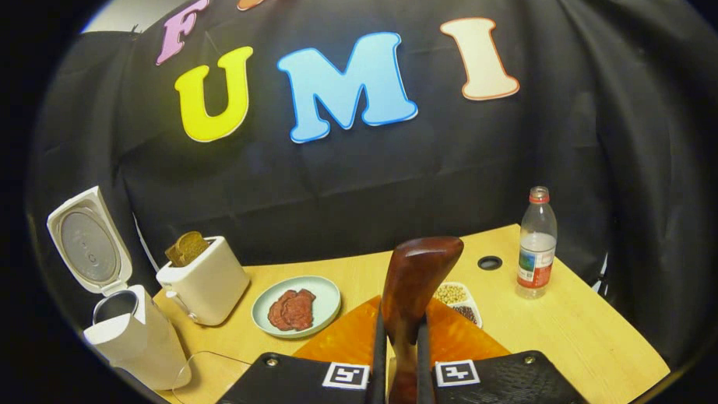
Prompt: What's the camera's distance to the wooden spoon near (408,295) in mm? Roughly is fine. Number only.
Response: 94

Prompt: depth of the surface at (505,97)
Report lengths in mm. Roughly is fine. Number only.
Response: 539

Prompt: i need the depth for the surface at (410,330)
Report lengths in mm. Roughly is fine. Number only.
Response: 103

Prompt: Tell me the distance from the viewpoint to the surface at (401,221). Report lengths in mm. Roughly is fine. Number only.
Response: 678

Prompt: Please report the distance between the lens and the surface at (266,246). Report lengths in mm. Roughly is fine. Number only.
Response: 760

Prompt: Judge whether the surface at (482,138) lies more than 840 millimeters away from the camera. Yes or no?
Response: no

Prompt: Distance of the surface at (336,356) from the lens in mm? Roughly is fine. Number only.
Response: 83

